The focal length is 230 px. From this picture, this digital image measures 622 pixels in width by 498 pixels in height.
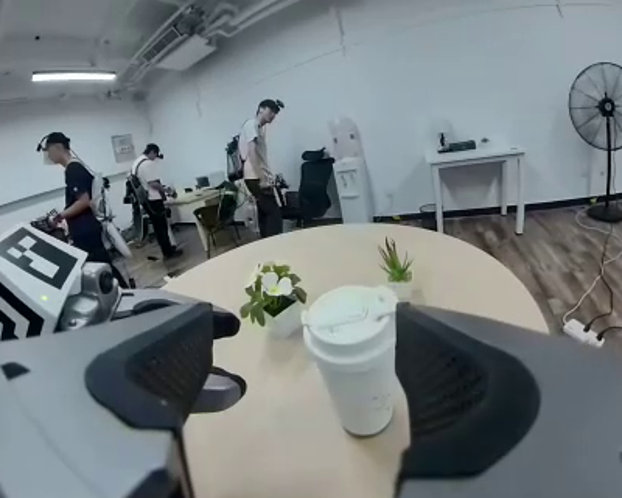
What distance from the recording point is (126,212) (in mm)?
3470

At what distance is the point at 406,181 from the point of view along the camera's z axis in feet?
8.14

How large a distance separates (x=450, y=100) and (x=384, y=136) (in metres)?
0.80

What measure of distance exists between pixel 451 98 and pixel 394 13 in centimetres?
113.2

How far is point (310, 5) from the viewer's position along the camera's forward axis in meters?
1.85

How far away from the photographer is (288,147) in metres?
2.83

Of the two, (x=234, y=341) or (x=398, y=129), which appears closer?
(x=234, y=341)

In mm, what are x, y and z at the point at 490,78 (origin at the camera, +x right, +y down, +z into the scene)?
(1866, -1576, 1640)

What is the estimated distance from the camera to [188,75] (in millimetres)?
2957

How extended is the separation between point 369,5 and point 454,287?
295.3 centimetres

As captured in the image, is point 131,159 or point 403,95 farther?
point 131,159

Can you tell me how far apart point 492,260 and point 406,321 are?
580 millimetres

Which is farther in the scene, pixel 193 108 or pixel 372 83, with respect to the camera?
pixel 193 108

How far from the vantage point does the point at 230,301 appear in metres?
0.61

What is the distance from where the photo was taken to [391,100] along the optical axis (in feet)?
7.00

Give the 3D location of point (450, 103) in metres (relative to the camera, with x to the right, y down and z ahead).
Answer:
(1.475, -1.410, 1.925)

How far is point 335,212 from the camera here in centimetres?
285.2

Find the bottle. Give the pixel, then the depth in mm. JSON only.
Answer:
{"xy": [356, 369], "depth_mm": 193}
